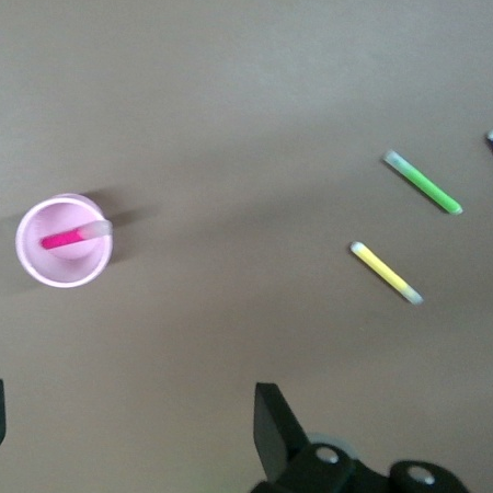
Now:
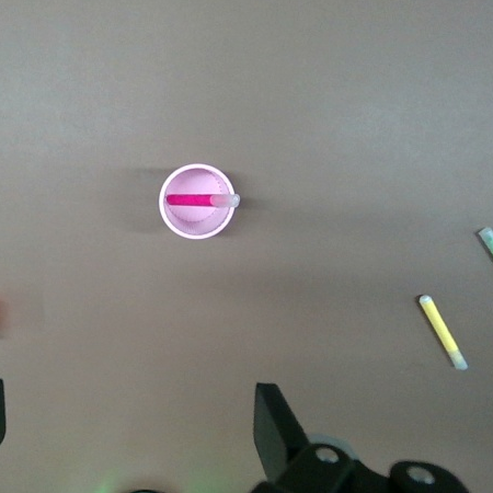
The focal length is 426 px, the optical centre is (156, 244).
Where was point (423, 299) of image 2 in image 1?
[354, 247]
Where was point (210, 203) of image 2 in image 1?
[81, 237]
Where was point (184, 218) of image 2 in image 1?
[71, 256]
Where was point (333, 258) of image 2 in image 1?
[248, 238]
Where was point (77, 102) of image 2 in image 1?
out of view
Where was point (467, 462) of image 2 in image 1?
[454, 390]
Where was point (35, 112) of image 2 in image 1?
out of view
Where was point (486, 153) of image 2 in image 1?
[361, 74]
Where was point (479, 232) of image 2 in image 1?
[384, 158]
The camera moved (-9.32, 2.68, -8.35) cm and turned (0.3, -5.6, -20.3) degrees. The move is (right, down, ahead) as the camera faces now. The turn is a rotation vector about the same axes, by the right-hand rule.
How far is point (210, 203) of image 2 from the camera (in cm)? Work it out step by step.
Match in image 1: (81, 237)
Lens distortion: small
Without the rotation = (81, 237) rotated by (-0.3, 5.6, 20.3) degrees = (129, 221)
Parallax in x = 129 − 210 = -81 px
Pixels from centre = 129 − 156 = -27 px
Depth = (focal length × move right − pixels from centre × move ahead) ÷ parallax = (426 × (-9.32) − (-27) × (-8.35)) ÷ (-81) = (-3970.32 − 225.45) ÷ (-81) = -4195.77 ÷ (-81) = 51.8 cm
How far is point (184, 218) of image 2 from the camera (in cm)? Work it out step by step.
Match in image 1: (71, 256)
Lens distortion: small
Without the rotation = (71, 256) rotated by (-0.3, 5.6, 20.3) degrees = (113, 235)
Parallax in x = 113 − 184 = -71 px
Pixels from centre = 113 − 156 = -43 px
Depth = (focal length × move right − pixels from centre × move ahead) ÷ parallax = (426 × (-9.32) − (-43) × (-8.35)) ÷ (-71) = (-3970.32 − 359.05) ÷ (-71) = -4329.37 ÷ (-71) = 61.0 cm
